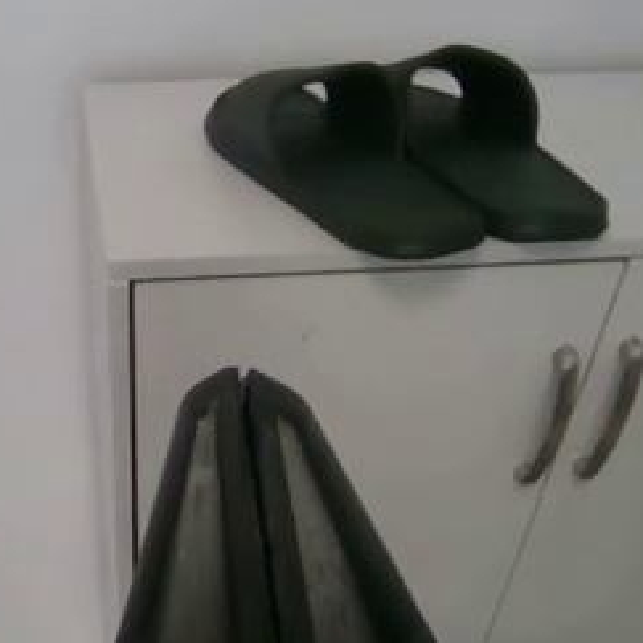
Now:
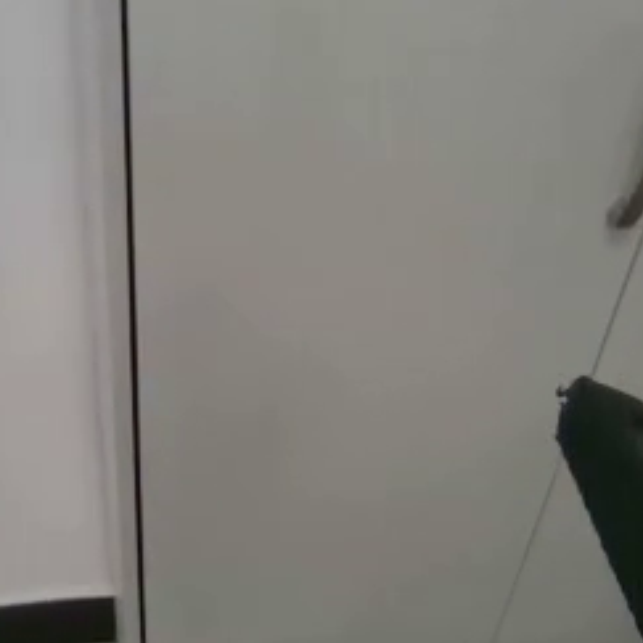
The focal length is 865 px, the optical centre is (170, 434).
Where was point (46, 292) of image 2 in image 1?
[54, 442]
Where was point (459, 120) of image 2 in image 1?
[393, 422]
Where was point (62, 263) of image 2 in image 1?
[69, 419]
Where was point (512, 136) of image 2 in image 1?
[435, 429]
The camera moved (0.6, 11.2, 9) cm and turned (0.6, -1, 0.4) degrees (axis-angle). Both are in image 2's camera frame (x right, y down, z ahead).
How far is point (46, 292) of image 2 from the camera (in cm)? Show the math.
Match in image 1: (54, 442)
Lens distortion: small
With the camera's turn undone = (54, 442) rotated by (-0.6, 1, -0.4) degrees = (69, 452)
Shift in y = 452 - 292 = 160 px
Pixels from centre = 452 - 434 = 18 px
Depth = (focal length * move down - pixels from centre * move ahead) / shift = (865 * 11.2 - 18 * 9) / 160 = (9688 - 162) / 160 = 9526 / 160 = 59.5 cm
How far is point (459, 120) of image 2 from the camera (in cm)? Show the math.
Match in image 1: (393, 422)
Lens distortion: small
With the camera's turn undone = (393, 422) rotated by (-0.6, 1, -0.4) degrees = (409, 429)
Shift in y = 429 - 120 = 309 px
Pixels from centre = 429 - 434 = -5 px
Depth = (focal length * move down - pixels from centre * move ahead) / shift = (865 * 11.2 - (-5) * 9) / 309 = (9688 - (-45)) / 309 = 9733 / 309 = 31.5 cm
